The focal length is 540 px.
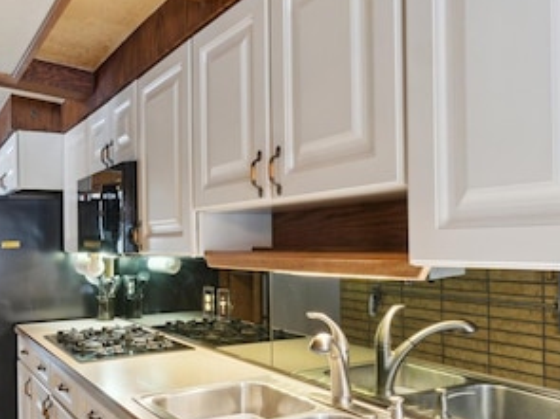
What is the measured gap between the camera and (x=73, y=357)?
218 centimetres

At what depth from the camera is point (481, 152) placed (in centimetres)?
110

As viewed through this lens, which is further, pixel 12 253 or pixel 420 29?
pixel 12 253

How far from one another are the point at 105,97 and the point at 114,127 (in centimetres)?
23

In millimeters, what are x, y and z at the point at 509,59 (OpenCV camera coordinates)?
(385, -253, 1074)

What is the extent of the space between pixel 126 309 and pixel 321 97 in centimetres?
240

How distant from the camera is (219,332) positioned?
2.60m

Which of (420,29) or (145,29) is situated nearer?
(420,29)

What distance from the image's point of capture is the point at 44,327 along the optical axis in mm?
3038

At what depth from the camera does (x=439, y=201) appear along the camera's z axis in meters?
1.16

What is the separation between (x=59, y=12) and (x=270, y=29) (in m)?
0.89

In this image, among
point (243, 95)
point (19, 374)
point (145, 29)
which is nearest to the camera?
point (243, 95)

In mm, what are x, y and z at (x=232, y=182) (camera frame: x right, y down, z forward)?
(-163, -80, 1768)

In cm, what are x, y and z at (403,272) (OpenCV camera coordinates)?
(26, 15, 127)

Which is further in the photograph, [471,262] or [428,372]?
[428,372]

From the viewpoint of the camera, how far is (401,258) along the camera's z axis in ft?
4.27

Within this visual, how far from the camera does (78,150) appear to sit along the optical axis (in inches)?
121

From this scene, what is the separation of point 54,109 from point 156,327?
155 cm

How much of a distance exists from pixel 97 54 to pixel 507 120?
2162mm

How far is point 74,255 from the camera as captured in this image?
3350 mm

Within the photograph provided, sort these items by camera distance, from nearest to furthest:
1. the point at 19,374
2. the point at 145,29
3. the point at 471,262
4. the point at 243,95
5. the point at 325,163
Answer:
the point at 471,262 < the point at 325,163 < the point at 243,95 < the point at 145,29 < the point at 19,374

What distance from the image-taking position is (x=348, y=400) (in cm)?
158

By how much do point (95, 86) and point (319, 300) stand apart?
67.4 inches
